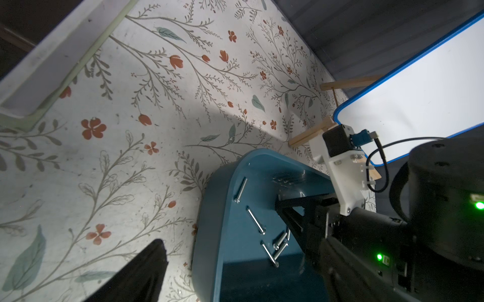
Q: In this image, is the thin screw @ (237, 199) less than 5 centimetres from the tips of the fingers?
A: nope
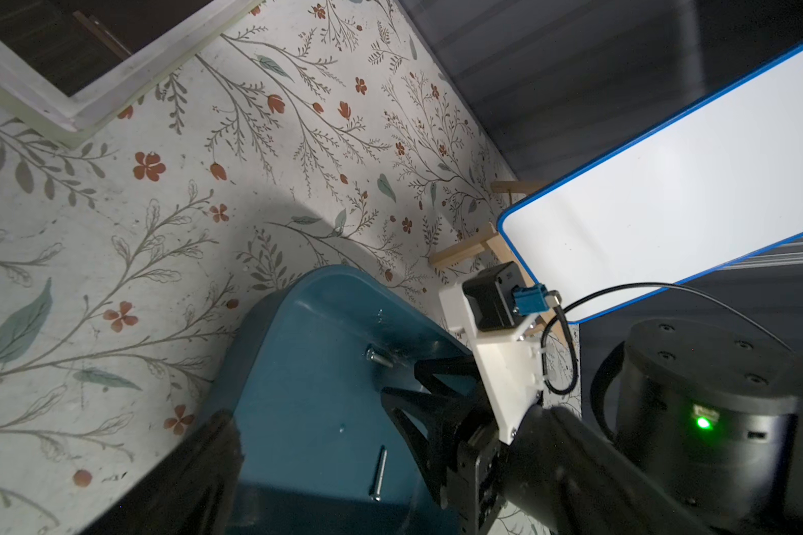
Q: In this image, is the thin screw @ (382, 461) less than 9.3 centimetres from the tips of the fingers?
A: nope
